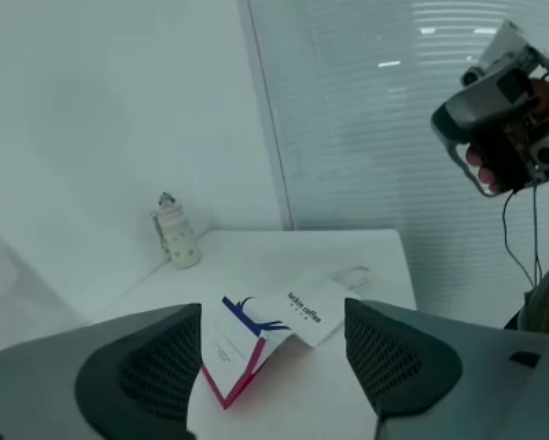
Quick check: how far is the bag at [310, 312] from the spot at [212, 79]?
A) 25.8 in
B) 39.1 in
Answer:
A
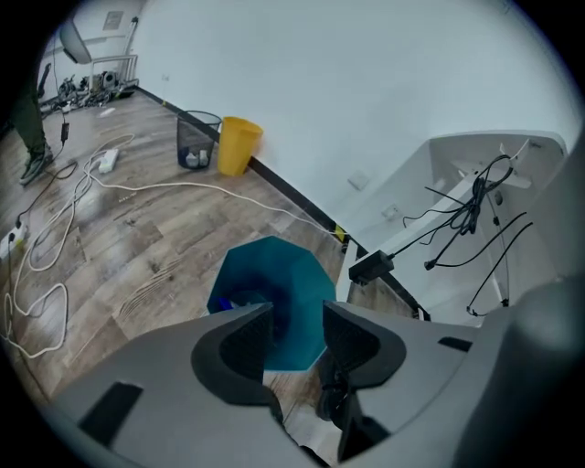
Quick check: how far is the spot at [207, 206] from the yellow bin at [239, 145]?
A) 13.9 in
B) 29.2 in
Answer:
A
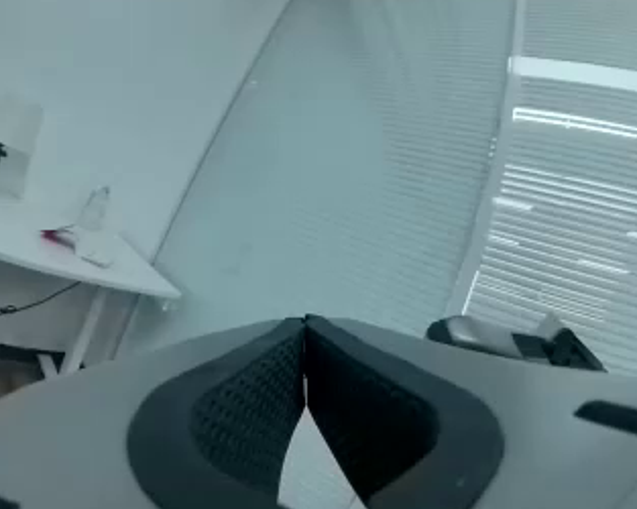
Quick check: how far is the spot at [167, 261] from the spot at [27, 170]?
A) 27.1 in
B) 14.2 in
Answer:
A
